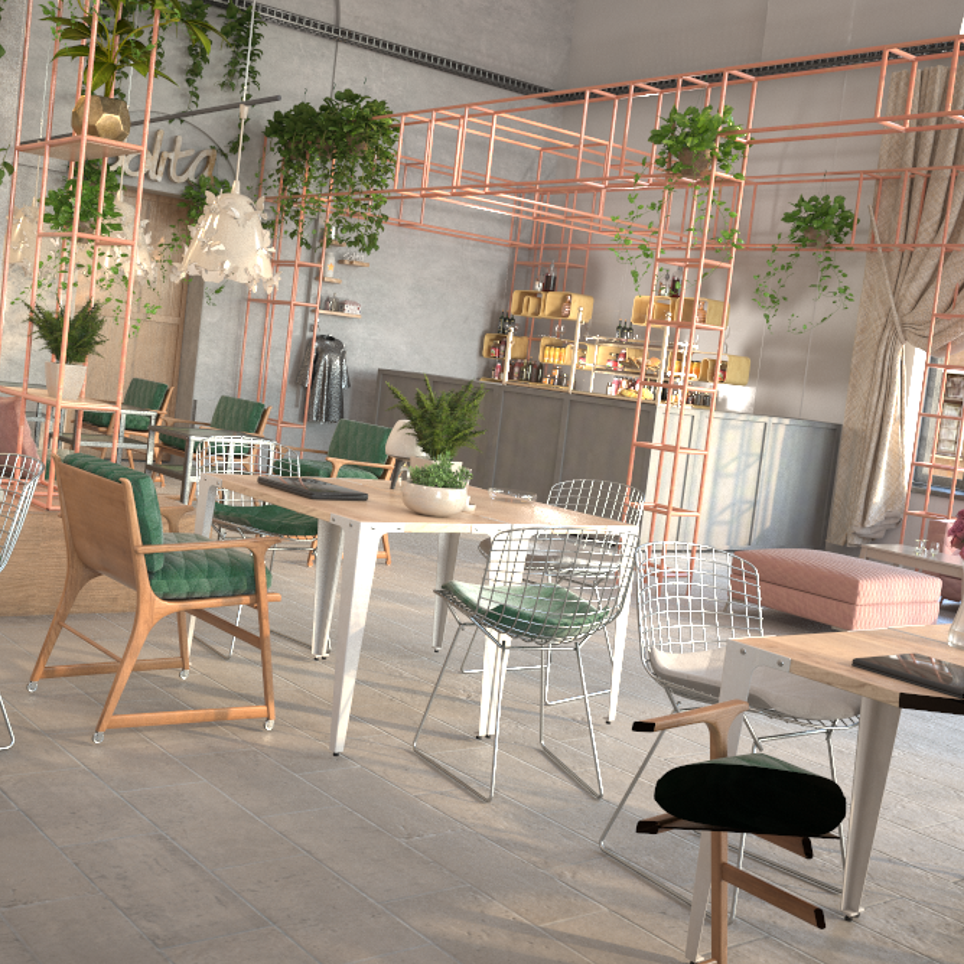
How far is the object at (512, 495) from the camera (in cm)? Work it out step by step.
Edges: (488, 493), (536, 499)
True size ≈ 21.1 cm
Apparent size = √((536 - 488)² + (499 - 493)²) = 48 px
Focal length ≈ 1280 px
Distance from the camera = focal length · true size / apparent size = 1280 · 21.1 / 48 = 562.7 cm
